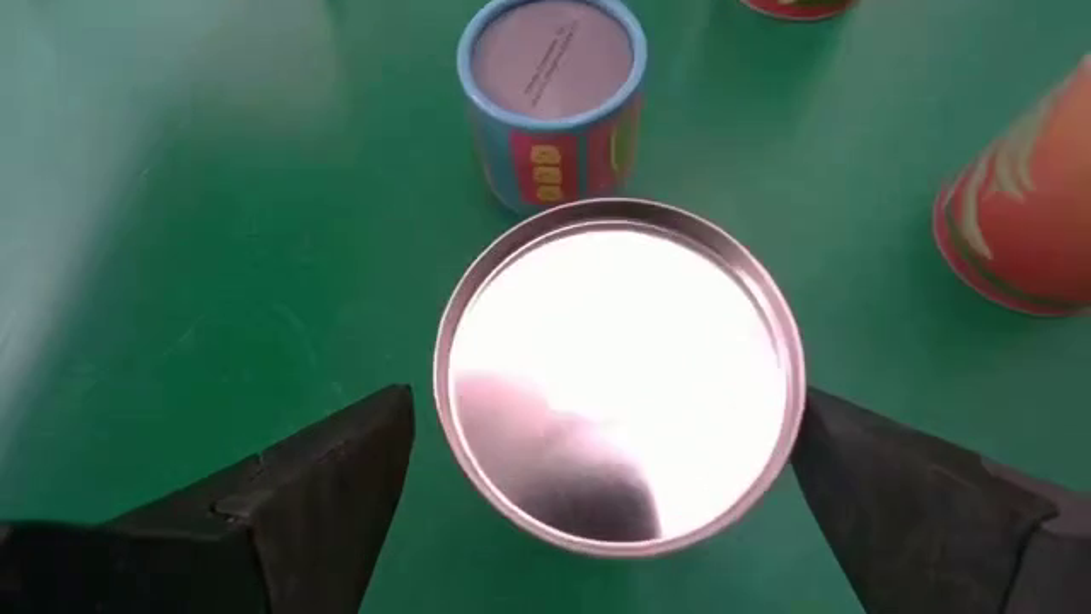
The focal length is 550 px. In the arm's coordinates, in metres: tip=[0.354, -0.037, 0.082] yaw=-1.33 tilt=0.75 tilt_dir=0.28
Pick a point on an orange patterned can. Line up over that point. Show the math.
Orange patterned can: pixel (1013, 207)
Going straight down, the gripper lands at: (601, 408)
Error right in the picture ≈ 0.140 m
Error up in the picture ≈ 0.077 m
Picture right, in the arm's axes = (cos(yaw), sin(yaw)) = (cos(-1.33), sin(-1.33)) = (0.238, -0.971)
Picture up, in the arm's axes = (-sin(yaw), cos(yaw)) = (0.971, 0.238)
Move = error right × picture right + error up × picture up = 0.140 × (0.238, -0.971) + 0.077 × (0.971, 0.238) = (0.108, -0.118) m
Target = tip + move = (0.354, -0.037) + (0.108, -0.118) = (0.462, -0.155) m
Distance to move = √(0.108² + (-0.118)²) = 0.160 m
Lined up before the move (within 0.02 m)? 0.160 ≥ 0.02, so no
